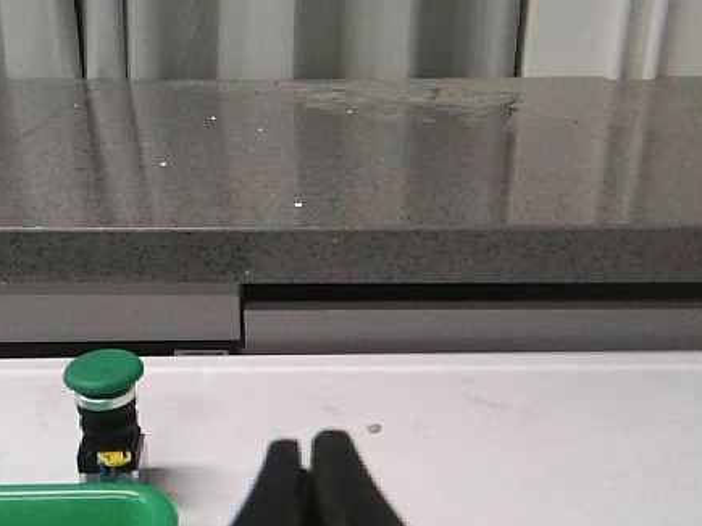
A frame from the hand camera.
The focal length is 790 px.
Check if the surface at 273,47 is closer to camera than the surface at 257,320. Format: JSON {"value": false}
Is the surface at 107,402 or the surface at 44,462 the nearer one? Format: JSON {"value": "surface at 107,402"}
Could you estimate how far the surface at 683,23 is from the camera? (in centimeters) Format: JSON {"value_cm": 109.6}
